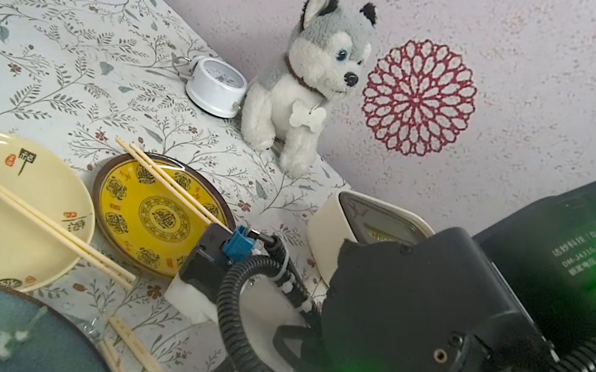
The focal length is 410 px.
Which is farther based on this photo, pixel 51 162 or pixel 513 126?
pixel 513 126

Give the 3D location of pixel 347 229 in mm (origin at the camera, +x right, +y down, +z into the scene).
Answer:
(53, 46, 479)

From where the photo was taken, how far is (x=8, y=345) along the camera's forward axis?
0.234 metres

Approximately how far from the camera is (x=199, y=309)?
22.6cm

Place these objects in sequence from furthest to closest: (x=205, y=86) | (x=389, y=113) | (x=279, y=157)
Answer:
(x=389, y=113)
(x=279, y=157)
(x=205, y=86)

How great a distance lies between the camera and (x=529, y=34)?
593mm

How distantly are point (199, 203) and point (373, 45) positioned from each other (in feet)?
1.313

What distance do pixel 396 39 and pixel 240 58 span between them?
28.8 centimetres

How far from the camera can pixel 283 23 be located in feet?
2.382

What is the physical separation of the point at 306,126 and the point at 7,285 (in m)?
0.408

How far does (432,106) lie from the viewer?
2.195ft

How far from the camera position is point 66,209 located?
333mm

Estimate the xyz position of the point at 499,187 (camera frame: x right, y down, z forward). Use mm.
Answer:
(303, 3, 662)

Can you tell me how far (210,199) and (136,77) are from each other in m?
0.210

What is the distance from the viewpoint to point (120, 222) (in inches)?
14.26

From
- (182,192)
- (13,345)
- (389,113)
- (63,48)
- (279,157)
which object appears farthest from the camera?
(389,113)

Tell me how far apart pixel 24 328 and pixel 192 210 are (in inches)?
7.32

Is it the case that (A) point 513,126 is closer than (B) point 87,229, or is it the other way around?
(B) point 87,229

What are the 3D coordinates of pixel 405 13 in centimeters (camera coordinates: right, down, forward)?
(15.9, -24.6, 64.6)

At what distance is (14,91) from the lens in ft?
1.280

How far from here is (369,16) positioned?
1.818 feet

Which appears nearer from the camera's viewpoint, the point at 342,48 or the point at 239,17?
the point at 342,48

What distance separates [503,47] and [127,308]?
57.9 cm
